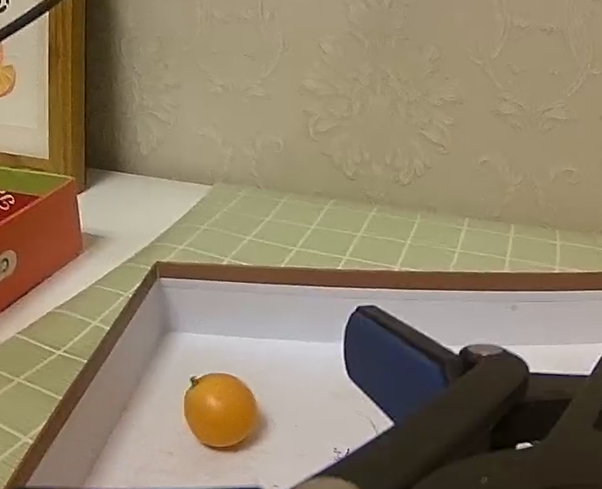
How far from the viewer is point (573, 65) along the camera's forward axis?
0.47 meters

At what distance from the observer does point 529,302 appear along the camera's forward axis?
0.35 metres

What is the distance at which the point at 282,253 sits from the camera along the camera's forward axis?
0.46m

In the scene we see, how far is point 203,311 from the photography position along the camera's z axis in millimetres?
369

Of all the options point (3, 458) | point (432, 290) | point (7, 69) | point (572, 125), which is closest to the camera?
point (3, 458)

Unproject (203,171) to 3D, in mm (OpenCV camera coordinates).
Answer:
(-95, -71, 625)

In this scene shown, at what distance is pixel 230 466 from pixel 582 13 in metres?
0.41

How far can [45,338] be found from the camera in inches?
14.32

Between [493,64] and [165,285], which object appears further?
[493,64]

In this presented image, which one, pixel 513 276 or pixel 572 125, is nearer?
pixel 513 276

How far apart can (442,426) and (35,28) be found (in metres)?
0.58

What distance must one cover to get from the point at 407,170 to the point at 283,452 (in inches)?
12.70

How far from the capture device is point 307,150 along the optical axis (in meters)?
0.58

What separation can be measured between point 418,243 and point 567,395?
38.1 centimetres

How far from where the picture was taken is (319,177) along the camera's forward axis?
58.4 cm

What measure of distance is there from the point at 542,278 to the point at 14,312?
0.32 m

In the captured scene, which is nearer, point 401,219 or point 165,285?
point 165,285

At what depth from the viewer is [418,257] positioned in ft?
1.49

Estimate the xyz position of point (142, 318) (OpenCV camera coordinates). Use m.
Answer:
(-0.083, 0.040, 0.335)

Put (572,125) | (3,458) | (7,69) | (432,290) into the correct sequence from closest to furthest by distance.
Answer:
(3,458) < (432,290) < (572,125) < (7,69)

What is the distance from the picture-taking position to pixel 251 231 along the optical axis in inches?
19.40

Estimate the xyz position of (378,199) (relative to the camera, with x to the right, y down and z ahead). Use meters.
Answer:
(0.069, -0.038, 0.574)
